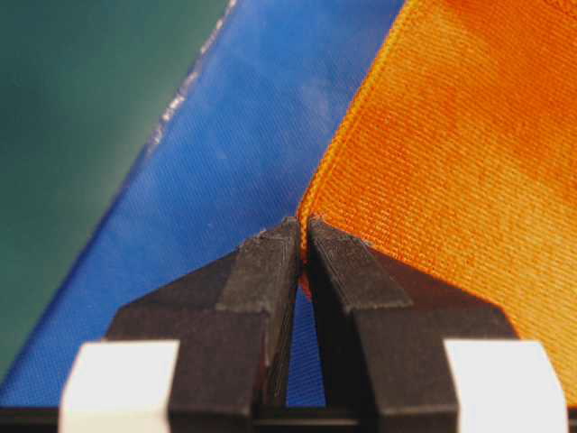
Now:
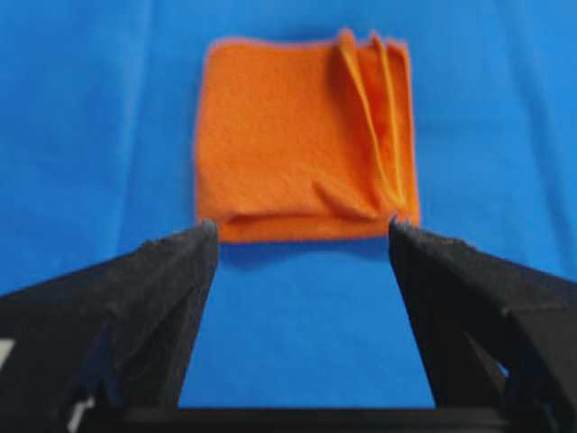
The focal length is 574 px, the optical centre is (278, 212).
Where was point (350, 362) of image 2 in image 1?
out of view
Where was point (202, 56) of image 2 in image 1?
out of view
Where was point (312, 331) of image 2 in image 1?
out of view
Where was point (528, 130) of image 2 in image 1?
out of view
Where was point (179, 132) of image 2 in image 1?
out of view
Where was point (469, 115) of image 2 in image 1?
out of view
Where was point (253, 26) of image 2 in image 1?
out of view
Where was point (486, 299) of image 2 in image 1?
on the gripper
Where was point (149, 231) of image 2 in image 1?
out of view
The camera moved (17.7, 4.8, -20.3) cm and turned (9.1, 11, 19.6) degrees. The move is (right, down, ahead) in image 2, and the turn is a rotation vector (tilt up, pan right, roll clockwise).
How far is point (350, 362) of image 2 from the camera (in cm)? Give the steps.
Same point in image 1: out of view, so can't triangulate
Depth by eye ≈ 32.8 cm
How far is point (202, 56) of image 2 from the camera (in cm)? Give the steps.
Same point in image 1: out of view, so can't triangulate
Depth by eye ≈ 45.3 cm
